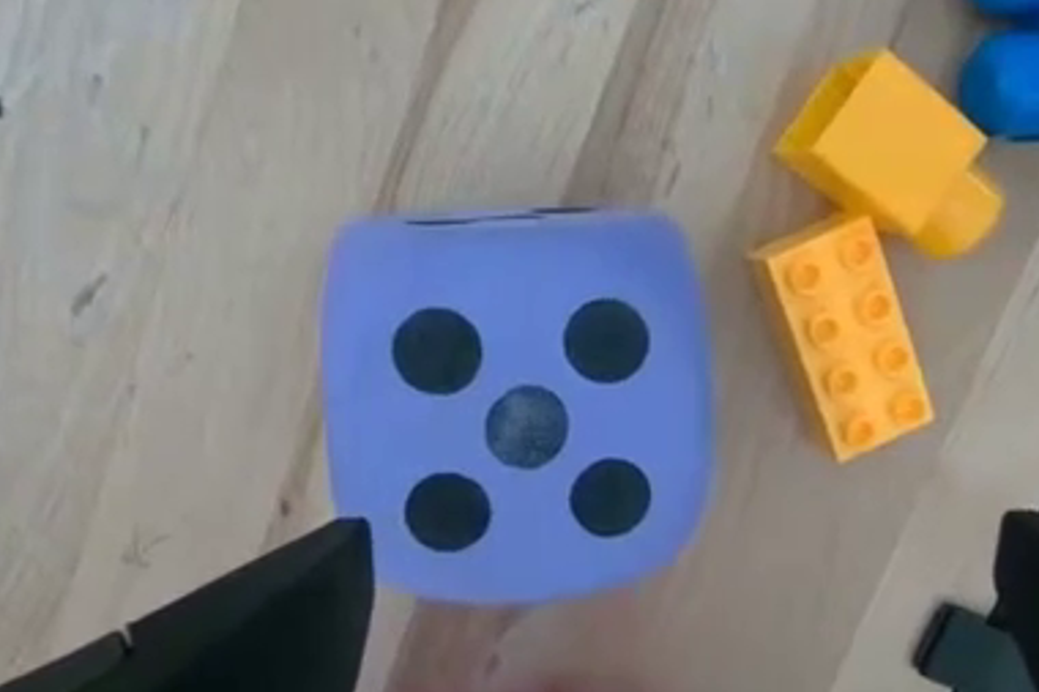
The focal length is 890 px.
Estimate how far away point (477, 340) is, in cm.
17.0
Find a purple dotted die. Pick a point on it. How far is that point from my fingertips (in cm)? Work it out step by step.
Where the fingertips would meet: pixel (679, 544), depth ≈ 11.0 cm
Purple dotted die: pixel (509, 408), depth ≈ 17.5 cm
Forward = object depth − fingertip depth = 17.5 − 11.0 = 6.5 cm
Right of the fingertips ≈ -2.7 cm
Down from the fingertips ≈ -1.5 cm
Straight-line distance = √(forward² + right² + down²) = √(6.5² + (-2.7)² + (-1.5)²) = 7.2 cm
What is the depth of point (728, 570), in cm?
27.8
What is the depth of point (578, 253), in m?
0.17
